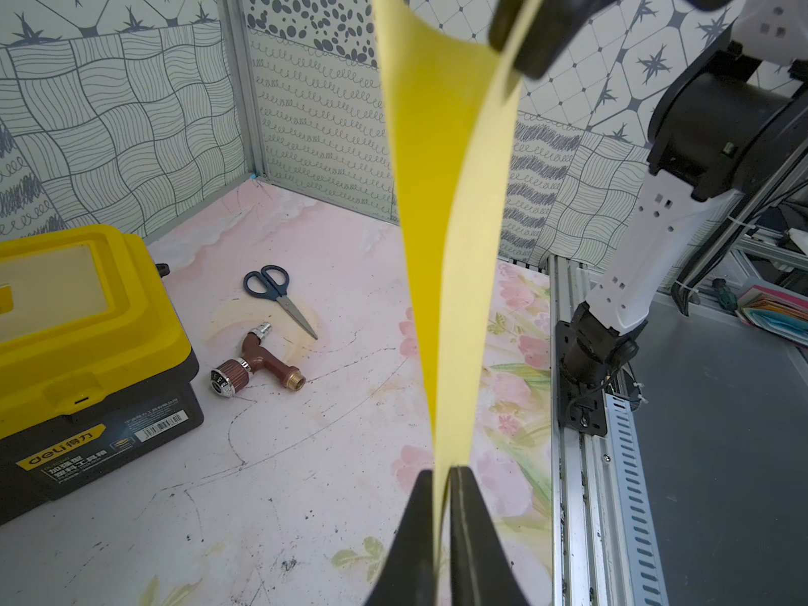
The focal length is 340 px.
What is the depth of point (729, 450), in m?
0.52
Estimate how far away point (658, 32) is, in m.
0.53
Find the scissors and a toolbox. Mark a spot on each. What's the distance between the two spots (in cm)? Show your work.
Scissors: at (274, 293), depth ≈ 55.0 cm
Toolbox: at (82, 364), depth ≈ 26.5 cm
Offset across the image ≈ 5.4 cm
Depth offset = 55.0 - 26.5 = 28.5 cm
Total distance = sqrt(offset across the image^2 + depth offset^2) = sqrt(5.4^2 + 28.5^2) = 29.0 cm
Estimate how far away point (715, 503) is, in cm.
46.1
